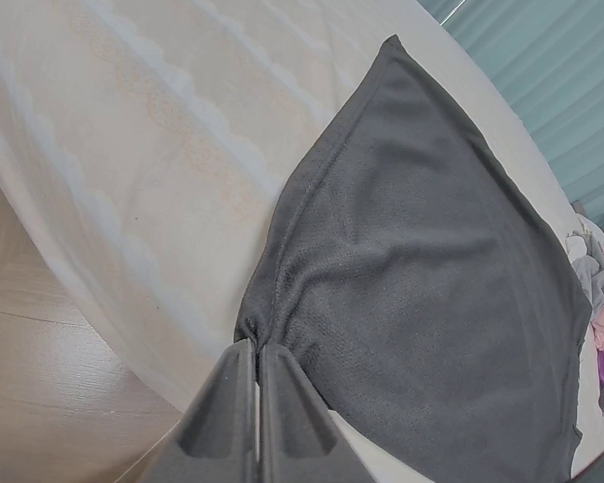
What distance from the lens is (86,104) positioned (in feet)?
0.33

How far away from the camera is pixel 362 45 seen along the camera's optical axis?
0.28m

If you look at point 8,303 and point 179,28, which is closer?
point 179,28

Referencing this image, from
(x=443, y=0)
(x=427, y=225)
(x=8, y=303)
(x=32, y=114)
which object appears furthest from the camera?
(x=443, y=0)

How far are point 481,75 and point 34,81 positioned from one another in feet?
3.98

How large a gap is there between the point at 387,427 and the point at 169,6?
0.944 ft

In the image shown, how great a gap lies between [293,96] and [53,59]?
5.90 inches

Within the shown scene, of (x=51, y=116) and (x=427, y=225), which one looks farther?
(x=427, y=225)

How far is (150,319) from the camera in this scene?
0.12 meters

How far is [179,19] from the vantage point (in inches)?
5.50

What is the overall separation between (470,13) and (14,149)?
70.53 inches

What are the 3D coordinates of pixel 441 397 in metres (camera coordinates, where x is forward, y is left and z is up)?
(0.151, -0.083, -0.092)

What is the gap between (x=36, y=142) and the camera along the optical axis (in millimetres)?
99

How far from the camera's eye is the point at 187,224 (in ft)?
0.37

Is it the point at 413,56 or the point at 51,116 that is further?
the point at 413,56

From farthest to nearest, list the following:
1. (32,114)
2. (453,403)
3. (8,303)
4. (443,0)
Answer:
(443,0), (8,303), (453,403), (32,114)

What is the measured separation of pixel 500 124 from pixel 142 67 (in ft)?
2.53

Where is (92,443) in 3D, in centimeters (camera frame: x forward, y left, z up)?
(33.0, 31.9, -34.5)

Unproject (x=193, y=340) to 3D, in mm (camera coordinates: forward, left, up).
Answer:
(114, 45, -44)

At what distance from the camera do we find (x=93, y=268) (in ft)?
0.42

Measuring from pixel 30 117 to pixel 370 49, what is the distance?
0.34 meters

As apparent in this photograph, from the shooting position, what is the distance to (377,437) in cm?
12.6

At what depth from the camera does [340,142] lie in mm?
181
